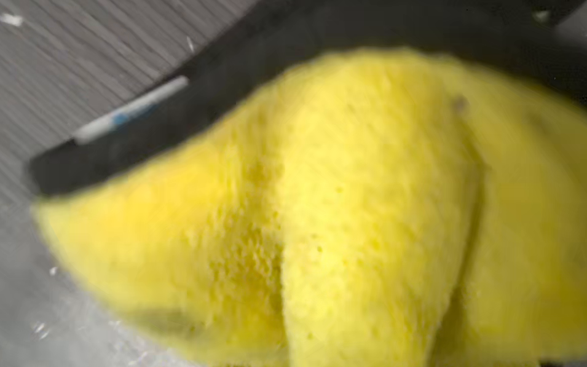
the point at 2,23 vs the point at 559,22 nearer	the point at 559,22
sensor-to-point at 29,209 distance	0.156 m
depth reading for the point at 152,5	0.148 m
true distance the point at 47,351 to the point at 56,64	0.088 m
